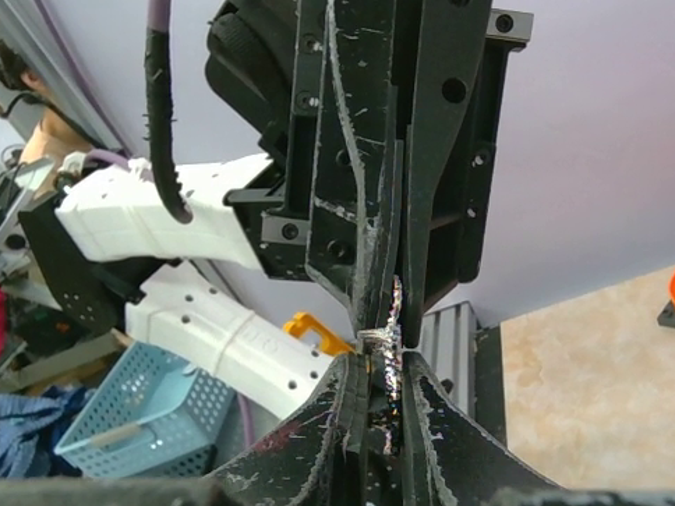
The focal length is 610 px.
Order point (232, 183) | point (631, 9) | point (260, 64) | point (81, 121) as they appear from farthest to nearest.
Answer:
1. point (81, 121)
2. point (631, 9)
3. point (232, 183)
4. point (260, 64)

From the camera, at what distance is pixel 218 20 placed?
0.278m

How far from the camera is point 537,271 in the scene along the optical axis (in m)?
0.741

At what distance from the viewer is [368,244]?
0.471 ft

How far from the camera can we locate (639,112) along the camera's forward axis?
24.34 inches

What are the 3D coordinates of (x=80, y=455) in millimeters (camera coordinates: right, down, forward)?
(-340, 270, 826)

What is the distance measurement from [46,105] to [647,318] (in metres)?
0.707

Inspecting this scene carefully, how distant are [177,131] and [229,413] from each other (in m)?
0.377

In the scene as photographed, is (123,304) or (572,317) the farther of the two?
(572,317)

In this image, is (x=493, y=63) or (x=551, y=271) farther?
(x=551, y=271)

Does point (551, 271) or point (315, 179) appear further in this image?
point (551, 271)

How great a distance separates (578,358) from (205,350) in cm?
37.2

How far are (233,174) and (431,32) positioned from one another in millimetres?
219

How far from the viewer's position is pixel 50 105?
732 millimetres

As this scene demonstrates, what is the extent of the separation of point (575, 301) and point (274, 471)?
66.0 cm

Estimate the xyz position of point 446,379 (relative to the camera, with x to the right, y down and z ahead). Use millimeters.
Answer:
(124, 143, 667)

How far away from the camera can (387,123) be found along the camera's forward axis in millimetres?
169

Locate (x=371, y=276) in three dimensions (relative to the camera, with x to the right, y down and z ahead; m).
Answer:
(0.008, 0.006, 0.139)

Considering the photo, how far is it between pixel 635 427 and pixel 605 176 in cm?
29.5

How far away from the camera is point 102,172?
47.0cm

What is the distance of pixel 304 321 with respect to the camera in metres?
0.676

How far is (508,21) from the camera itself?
0.204m

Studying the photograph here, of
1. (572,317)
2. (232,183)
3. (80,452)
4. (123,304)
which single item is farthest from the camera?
(80,452)
